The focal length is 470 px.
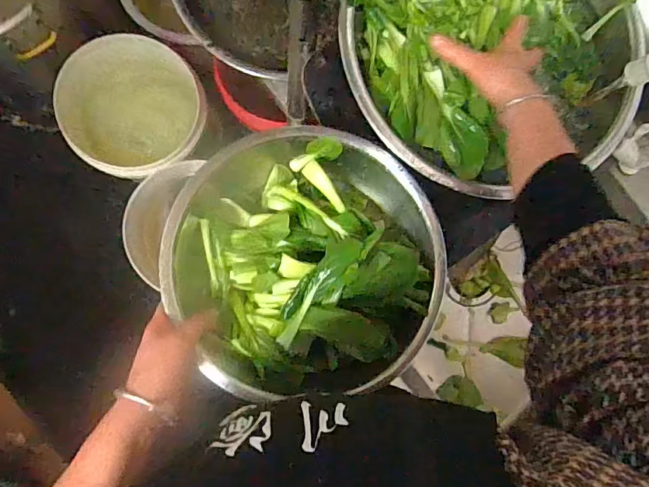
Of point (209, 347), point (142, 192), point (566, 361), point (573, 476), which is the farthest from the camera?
point (142, 192)

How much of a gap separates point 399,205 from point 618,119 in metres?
0.29

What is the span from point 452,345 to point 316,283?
16.91 inches

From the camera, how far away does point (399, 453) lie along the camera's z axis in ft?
1.93

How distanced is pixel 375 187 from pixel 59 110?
2.752 ft

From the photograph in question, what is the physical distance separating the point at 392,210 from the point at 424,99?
14.7cm

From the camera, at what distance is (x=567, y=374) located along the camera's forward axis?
307 millimetres

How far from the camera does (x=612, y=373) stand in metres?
0.28

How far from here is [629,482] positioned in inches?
8.25

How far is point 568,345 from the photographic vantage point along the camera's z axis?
315mm

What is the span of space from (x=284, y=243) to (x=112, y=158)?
840 millimetres

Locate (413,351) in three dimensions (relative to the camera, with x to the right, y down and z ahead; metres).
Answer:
(0.106, 0.126, 0.545)

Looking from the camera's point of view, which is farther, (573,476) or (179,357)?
(179,357)

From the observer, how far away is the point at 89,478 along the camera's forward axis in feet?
1.37

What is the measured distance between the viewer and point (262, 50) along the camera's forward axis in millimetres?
873

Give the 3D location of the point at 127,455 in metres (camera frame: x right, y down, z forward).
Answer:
(-0.177, 0.191, 0.436)

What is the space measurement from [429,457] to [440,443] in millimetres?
22

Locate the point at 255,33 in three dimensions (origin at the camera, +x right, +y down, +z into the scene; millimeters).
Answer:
(-125, -382, 866)

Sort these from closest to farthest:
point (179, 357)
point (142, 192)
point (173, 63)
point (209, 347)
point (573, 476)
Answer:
1. point (573, 476)
2. point (179, 357)
3. point (209, 347)
4. point (142, 192)
5. point (173, 63)

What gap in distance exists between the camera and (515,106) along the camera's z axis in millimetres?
464

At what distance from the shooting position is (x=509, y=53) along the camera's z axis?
52.7 cm

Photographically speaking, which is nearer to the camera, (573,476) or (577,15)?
(573,476)

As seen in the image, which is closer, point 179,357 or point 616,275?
point 616,275
